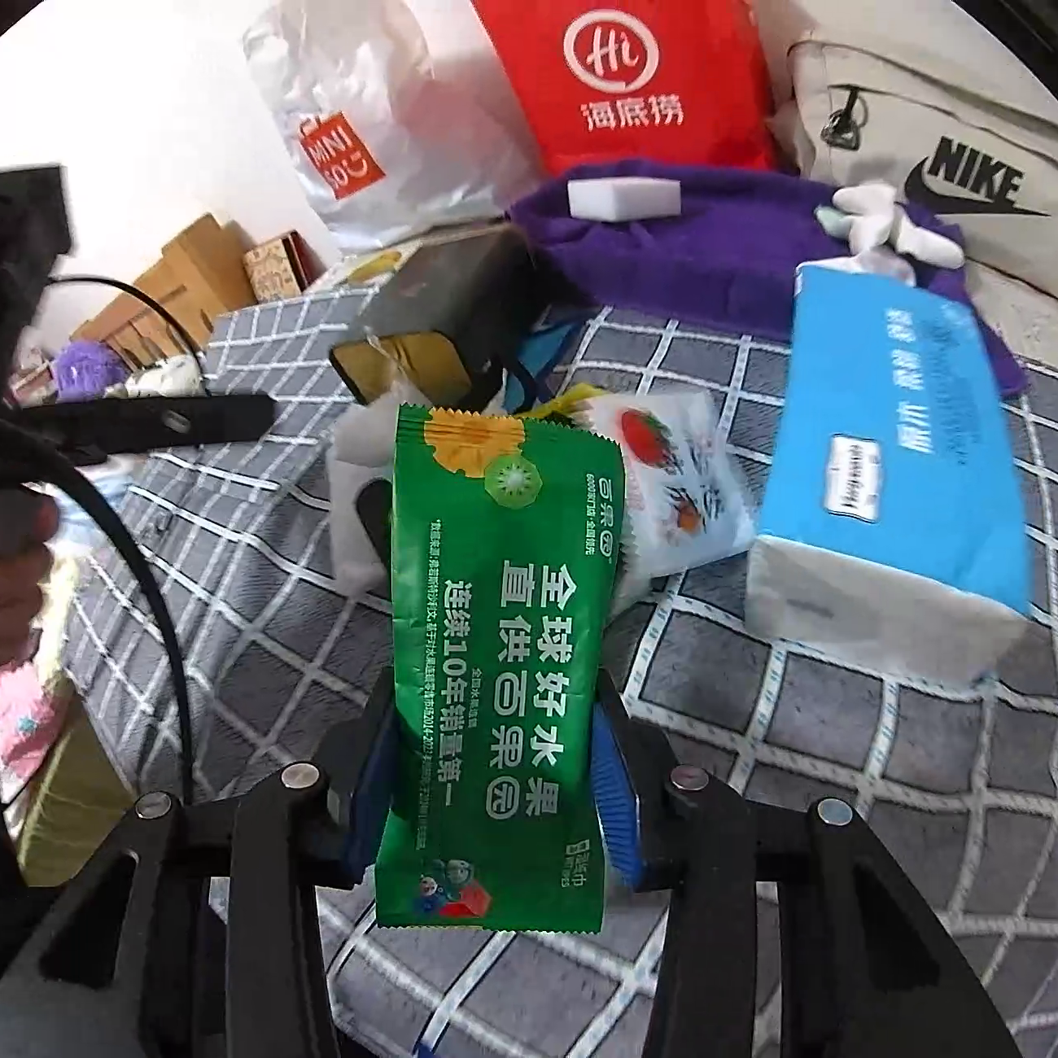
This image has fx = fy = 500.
Any idea how wide the green wipes packet located at <498, 652> is? Answer in a sentence.
The width of the green wipes packet located at <498, 652> is 43 mm.
Work out which of the white tomato packet located at <673, 481> and the green wipes packet located at <498, 652> is closer to the camera. Answer in a sentence.
Between the green wipes packet located at <498, 652> and the white tomato packet located at <673, 481>, the nearer to the camera turns out to be the green wipes packet.
